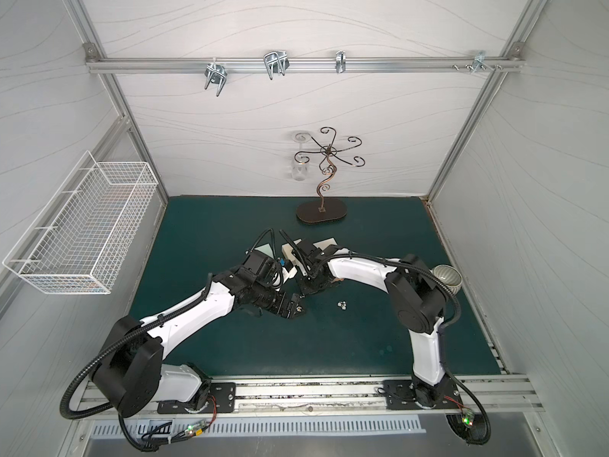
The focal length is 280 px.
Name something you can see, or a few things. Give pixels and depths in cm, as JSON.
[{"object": "aluminium base rail", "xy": [467, 394], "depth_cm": 72.6}, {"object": "white slotted cable duct", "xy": [402, 425], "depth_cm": 71.7}, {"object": "white wire basket", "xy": [112, 210], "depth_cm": 76.0}, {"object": "bronze swirl jewelry stand", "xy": [329, 161], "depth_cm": 98.8}]
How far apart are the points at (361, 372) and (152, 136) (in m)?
1.062
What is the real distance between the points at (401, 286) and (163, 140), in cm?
95.5
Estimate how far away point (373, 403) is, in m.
0.741
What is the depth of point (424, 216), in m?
1.201
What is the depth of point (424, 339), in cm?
55.4
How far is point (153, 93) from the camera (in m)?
0.908
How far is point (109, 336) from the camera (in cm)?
43.9
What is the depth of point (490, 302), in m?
0.928
